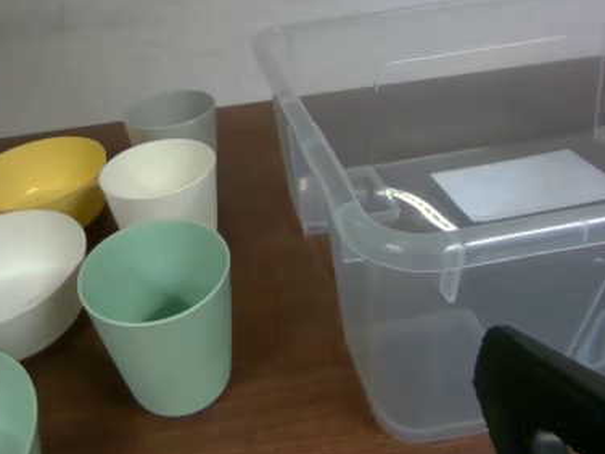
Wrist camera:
Along the camera's viewing axis, the green cup near (155, 288) is thirty centimetres out.
From the fingertips, the distance to the container near (530, 111) comes to forty-four centimetres.
With respect to the gripper tips, the lateral displacement of the green cup near (155, 288) is four centimetres left.
